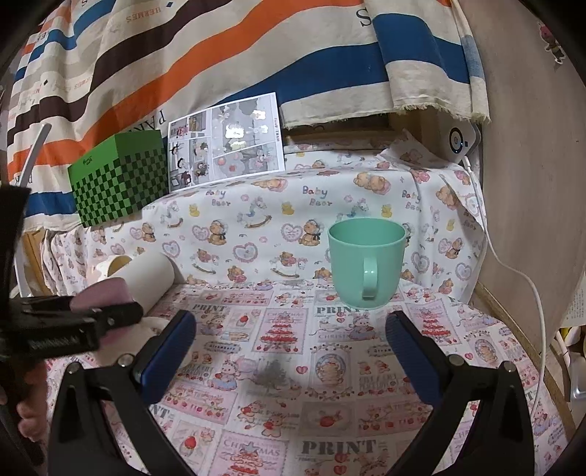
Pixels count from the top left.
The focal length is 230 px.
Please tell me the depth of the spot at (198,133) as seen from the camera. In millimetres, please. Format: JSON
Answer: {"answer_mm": 361}
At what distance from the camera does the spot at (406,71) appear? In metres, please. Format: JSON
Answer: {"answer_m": 0.148}
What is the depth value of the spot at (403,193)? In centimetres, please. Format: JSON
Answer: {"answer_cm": 26.4}
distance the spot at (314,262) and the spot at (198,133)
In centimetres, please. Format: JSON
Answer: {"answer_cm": 31.8}
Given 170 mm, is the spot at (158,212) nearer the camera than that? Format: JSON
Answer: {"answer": false}
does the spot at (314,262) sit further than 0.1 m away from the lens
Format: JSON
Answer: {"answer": true}
